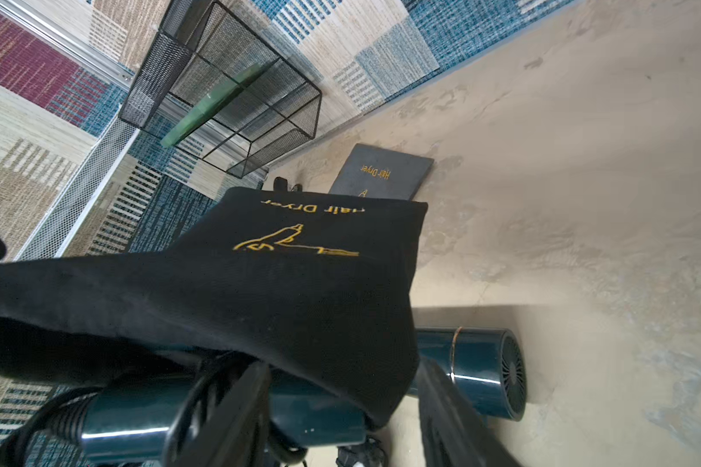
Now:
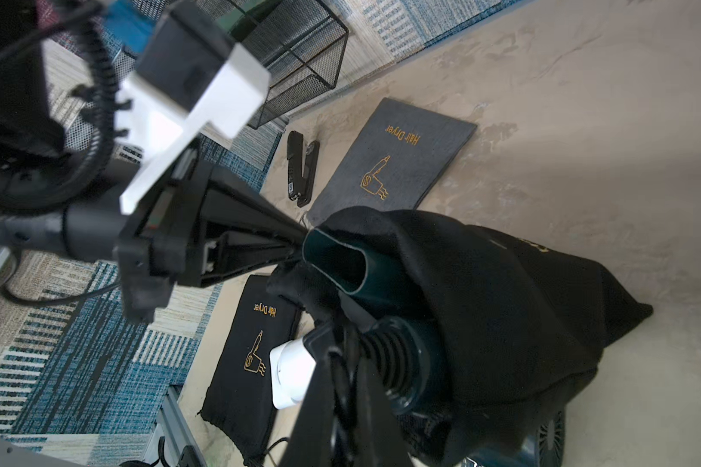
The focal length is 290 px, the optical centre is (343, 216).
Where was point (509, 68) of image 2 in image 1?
[452, 115]
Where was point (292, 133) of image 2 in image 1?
[277, 179]
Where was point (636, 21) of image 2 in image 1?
[531, 80]
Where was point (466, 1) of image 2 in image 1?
[414, 67]
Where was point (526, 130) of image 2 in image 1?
[470, 160]
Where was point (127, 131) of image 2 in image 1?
moved
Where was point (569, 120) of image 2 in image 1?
[498, 150]
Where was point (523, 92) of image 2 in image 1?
[464, 132]
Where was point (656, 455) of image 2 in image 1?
[584, 375]
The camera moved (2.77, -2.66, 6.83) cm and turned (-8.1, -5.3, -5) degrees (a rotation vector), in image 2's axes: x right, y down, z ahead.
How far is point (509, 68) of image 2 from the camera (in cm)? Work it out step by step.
Match in image 1: (452, 115)
Lens distortion: small, but non-square pixels can throw off triangulation
Estimated depth ~ 36.9 cm
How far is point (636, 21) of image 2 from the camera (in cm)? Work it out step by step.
Match in image 1: (531, 80)
Lens distortion: small, but non-square pixels can throw off triangulation
Estimated depth ~ 28.4 cm
